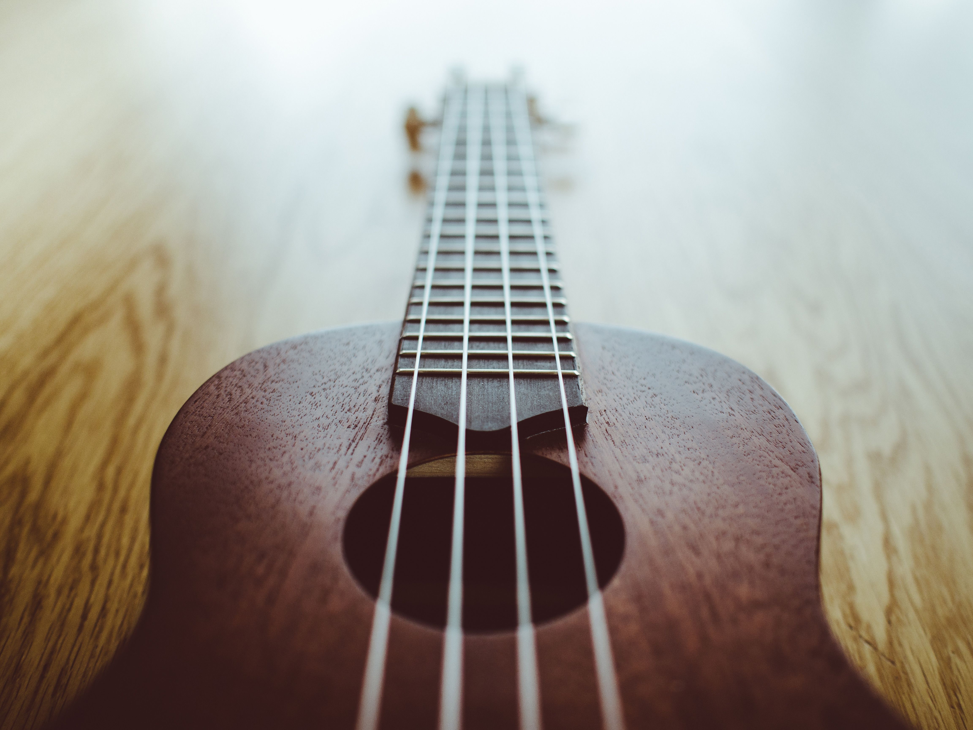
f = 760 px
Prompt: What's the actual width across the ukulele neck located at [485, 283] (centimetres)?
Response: 4.0 centimetres

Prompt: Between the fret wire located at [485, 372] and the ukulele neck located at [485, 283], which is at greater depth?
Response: the ukulele neck

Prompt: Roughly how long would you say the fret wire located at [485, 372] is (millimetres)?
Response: 43 millimetres

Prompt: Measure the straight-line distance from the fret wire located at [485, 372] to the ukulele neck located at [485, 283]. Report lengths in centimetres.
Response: 4.0 centimetres

